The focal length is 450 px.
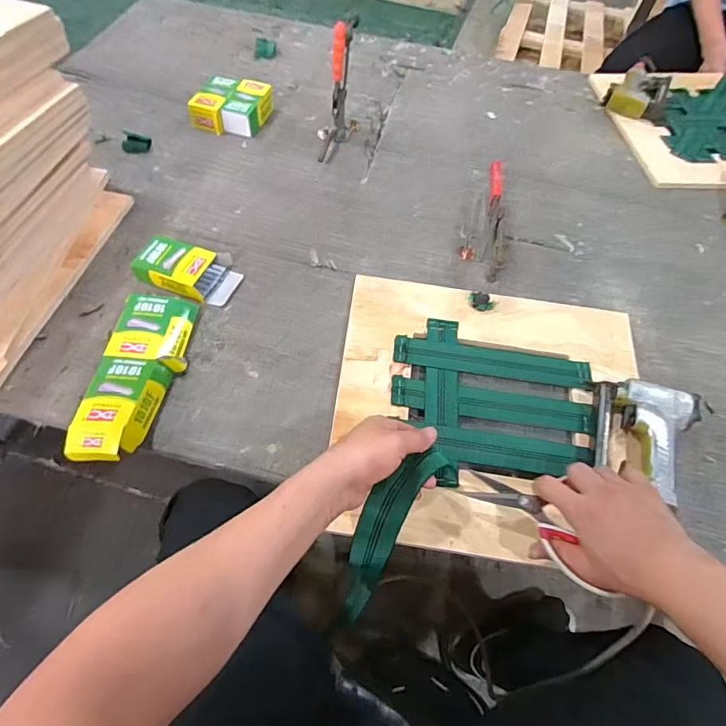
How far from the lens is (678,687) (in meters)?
0.460

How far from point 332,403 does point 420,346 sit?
6.23 inches

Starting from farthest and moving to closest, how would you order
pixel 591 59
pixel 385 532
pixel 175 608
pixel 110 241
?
pixel 591 59, pixel 110 241, pixel 385 532, pixel 175 608

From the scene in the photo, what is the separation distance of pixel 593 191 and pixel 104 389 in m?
0.945

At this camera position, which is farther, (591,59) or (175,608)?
(591,59)

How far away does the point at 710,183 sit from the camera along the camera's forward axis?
0.935 m

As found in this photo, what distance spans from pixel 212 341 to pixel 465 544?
44.5 cm

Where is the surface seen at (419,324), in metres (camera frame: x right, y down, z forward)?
(0.086, -0.059, 0.691)

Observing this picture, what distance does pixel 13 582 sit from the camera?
3.113ft

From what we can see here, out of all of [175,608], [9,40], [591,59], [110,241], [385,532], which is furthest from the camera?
[591,59]

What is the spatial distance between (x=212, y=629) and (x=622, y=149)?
3.804 feet

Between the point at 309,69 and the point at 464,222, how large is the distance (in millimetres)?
621

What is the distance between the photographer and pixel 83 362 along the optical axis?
2.117 feet

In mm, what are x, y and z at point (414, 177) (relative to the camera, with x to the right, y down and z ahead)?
(102, -368, 898)

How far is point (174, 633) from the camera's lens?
29.9 cm

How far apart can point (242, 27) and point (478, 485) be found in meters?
1.255

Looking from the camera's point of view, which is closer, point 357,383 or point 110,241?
point 357,383

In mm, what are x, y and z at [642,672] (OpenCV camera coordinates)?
(290, 320, 468)

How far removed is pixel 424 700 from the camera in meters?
0.812

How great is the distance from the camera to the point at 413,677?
0.864 metres

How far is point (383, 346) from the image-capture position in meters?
0.666

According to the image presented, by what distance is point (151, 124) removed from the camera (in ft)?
3.084

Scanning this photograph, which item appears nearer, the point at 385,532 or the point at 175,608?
the point at 175,608
